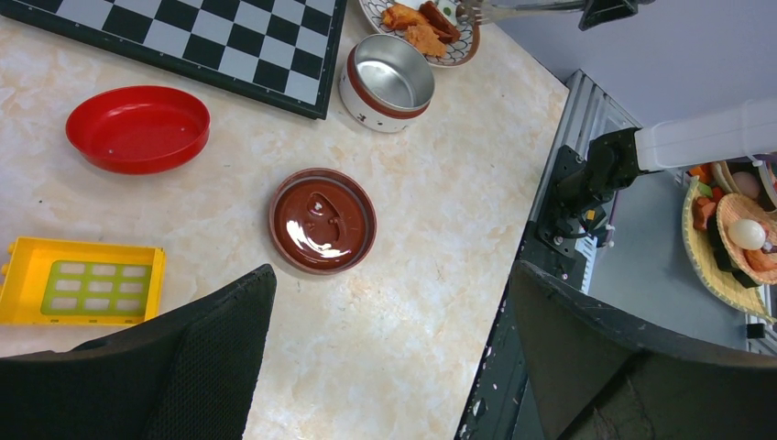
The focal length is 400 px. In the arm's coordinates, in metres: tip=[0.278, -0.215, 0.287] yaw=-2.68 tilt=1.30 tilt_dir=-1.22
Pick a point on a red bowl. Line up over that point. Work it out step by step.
Red bowl: pixel (136, 128)
Spot straight below the gripper: (283, 343)
Offset right in the picture ~ -0.164 m
Offset up in the picture ~ 0.185 m
Picture right, in the arm's axes = (cos(yaw), sin(yaw)) = (cos(-2.68), sin(-2.68)) = (-0.895, -0.445)
Picture up, in the arm's axes = (-sin(yaw), cos(yaw)) = (0.445, -0.895)
Move = offset right * picture right + offset up * picture up = -0.164 * (-0.895, -0.445) + 0.185 * (0.445, -0.895) = (0.229, -0.093) m
New position = tip + move = (0.278, -0.215) + (0.229, -0.093) = (0.507, -0.308) m
Distance to move = sqrt(0.229**2 + (-0.093)**2) = 0.247 m
Lined up already (within 0.02 m)? 0.247 >= 0.02, so no
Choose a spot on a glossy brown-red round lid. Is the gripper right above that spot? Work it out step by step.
Glossy brown-red round lid: pixel (319, 215)
Spot straight below the gripper: (283, 343)
Offset right in the picture ~ 0.021 m
Offset up in the picture ~ 0.132 m
Picture right, in the arm's axes = (cos(yaw), sin(yaw)) = (cos(-2.68), sin(-2.68)) = (-0.895, -0.445)
Picture up, in the arm's axes = (-sin(yaw), cos(yaw)) = (0.445, -0.895)
Move = offset right * picture right + offset up * picture up = 0.021 * (-0.895, -0.445) + 0.132 * (0.445, -0.895) = (0.040, -0.127) m
New position = tip + move = (0.278, -0.215) + (0.040, -0.127) = (0.318, -0.342) m
Distance to move = sqrt(0.040**2 + (-0.127)**2) = 0.133 m
Lined up (within 0.02 m)? 0.133 >= 0.02, so no
